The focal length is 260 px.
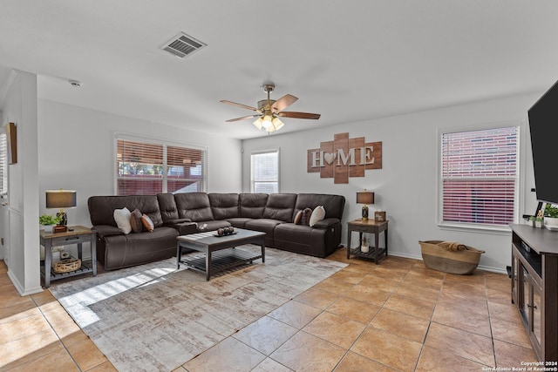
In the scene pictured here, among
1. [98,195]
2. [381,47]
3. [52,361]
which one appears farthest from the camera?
[98,195]

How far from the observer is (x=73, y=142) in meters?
4.23

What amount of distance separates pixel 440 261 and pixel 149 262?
14.3ft

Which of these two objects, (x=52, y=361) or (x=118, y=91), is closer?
(x=52, y=361)

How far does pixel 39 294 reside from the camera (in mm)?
2988

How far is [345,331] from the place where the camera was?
229cm

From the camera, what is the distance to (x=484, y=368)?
182 cm

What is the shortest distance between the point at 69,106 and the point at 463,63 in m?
5.40

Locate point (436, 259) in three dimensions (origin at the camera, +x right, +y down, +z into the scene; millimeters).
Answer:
(2297, 1069, 3855)

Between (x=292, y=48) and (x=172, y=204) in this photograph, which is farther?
(x=172, y=204)

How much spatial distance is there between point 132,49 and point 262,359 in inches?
113

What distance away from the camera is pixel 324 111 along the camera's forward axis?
4496 mm

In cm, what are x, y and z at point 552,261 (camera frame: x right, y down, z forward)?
(172, 48, 166)

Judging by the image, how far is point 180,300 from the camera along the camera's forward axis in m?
2.86

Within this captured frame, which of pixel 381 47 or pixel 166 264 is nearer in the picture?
pixel 381 47

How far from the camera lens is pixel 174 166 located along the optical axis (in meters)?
5.65

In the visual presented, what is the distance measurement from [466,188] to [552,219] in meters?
1.65

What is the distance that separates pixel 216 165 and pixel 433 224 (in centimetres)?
476

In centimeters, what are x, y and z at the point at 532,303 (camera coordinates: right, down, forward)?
(193, 90, 201)

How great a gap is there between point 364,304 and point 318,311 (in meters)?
0.54

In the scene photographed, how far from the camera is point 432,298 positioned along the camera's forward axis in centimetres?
295

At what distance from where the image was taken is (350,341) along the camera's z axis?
2.15 meters

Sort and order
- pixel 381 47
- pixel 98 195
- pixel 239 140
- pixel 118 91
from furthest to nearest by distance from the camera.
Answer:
pixel 239 140 → pixel 98 195 → pixel 118 91 → pixel 381 47
